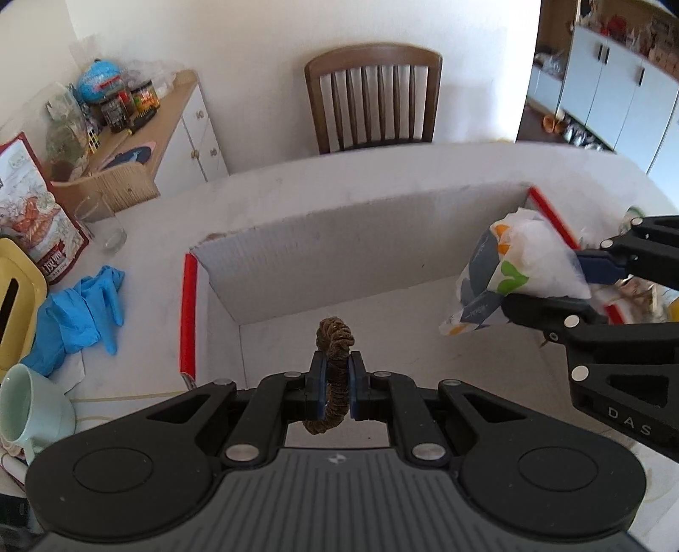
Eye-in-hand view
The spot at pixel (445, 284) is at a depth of 0.29 meters.
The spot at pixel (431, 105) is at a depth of 0.92 meters.
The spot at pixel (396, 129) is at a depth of 1.01 meters.
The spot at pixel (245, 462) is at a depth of 0.06 meters.
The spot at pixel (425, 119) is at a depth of 0.97 meters.
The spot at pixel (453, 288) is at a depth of 0.29 meters.
